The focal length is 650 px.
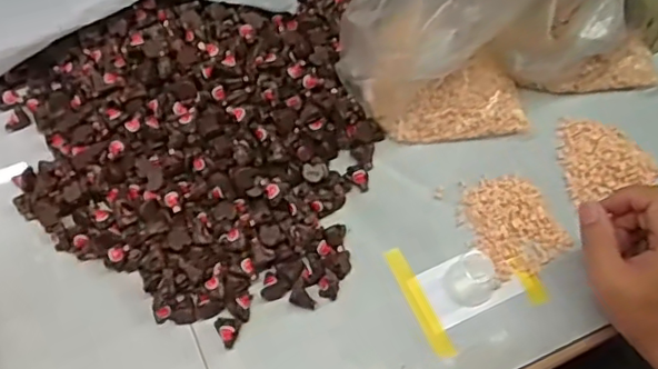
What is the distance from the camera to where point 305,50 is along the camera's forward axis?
602mm

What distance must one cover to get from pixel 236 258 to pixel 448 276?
17.2 centimetres

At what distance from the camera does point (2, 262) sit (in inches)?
21.33

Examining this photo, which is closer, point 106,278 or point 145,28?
point 106,278

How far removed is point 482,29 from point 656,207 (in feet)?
0.650

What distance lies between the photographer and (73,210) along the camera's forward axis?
1.803ft

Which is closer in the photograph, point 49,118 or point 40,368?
point 40,368

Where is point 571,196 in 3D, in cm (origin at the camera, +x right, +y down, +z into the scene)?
(20.7, 1.0, 55.1)

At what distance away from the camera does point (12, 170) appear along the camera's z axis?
0.575 metres

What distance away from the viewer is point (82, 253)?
0.534m

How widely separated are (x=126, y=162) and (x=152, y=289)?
118 millimetres

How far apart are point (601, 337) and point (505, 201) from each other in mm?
129

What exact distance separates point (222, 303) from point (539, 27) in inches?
13.85

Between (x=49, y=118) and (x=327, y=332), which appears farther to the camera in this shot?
(x=49, y=118)

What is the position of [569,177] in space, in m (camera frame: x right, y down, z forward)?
(0.209, -0.006, 0.562)

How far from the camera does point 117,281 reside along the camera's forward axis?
1.759 ft

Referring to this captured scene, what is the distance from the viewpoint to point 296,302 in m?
0.513

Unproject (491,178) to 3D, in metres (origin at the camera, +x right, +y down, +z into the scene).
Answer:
(0.142, -0.005, 0.563)

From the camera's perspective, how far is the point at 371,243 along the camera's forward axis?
546 millimetres

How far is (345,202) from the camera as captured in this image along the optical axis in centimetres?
56.4

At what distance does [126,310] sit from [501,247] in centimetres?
31.2
